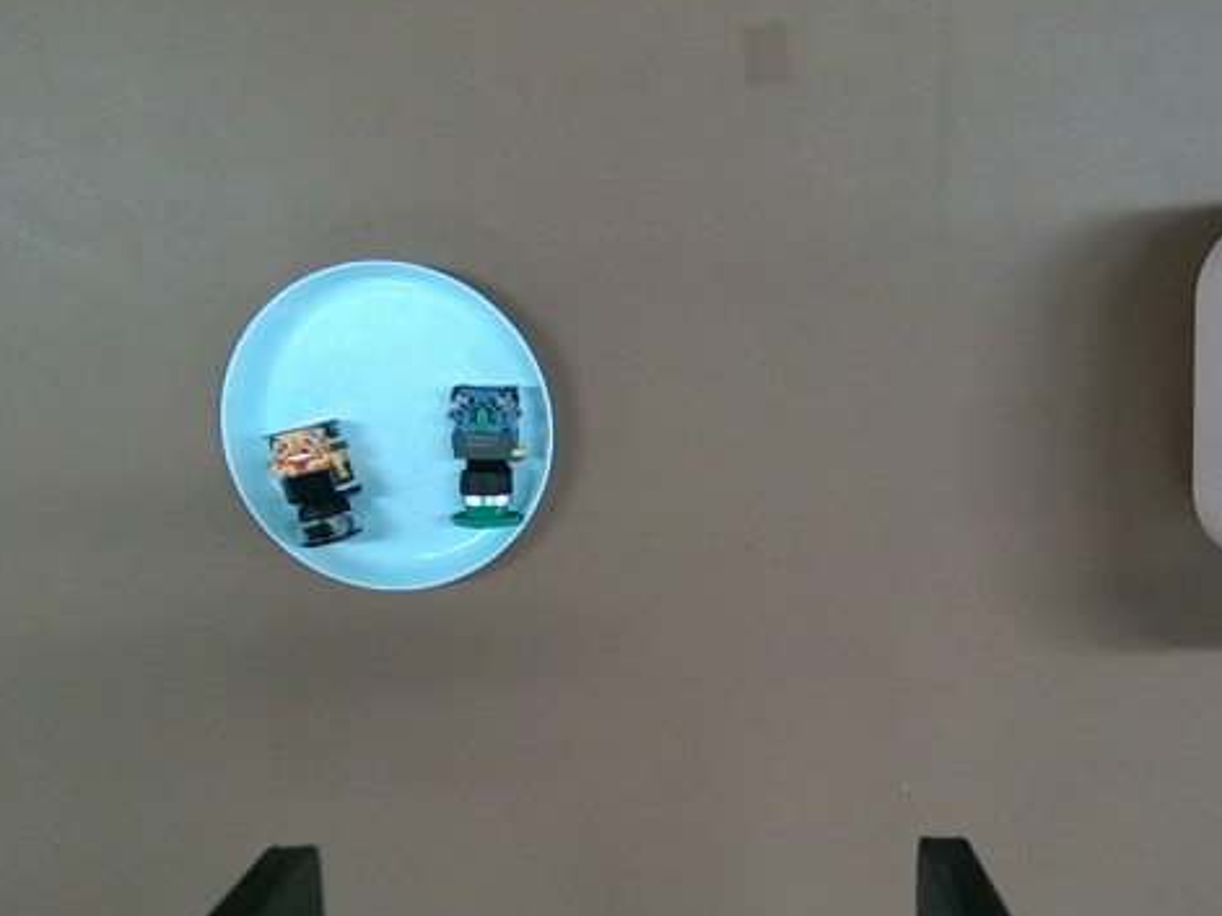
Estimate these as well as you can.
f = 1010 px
width of the blue plate at (367, 346) (inches): 7.3
depth reading for the blue plate at (367, 346) (inches): 22.1
